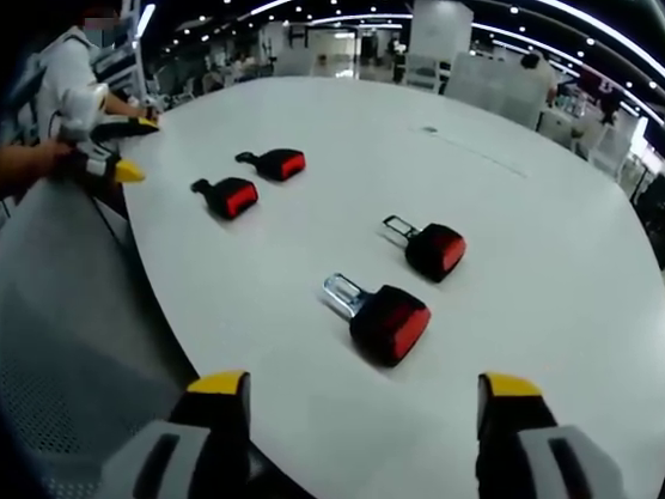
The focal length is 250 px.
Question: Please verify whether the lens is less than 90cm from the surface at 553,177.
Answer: Yes.

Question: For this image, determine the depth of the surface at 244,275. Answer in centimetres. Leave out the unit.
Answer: 23.4

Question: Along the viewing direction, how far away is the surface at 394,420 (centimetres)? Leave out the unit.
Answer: 13.8

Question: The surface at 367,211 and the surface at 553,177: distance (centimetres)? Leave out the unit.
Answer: 48.7

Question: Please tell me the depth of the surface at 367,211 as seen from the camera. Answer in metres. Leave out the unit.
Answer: 0.294

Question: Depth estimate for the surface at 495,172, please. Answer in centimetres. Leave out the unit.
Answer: 37.6

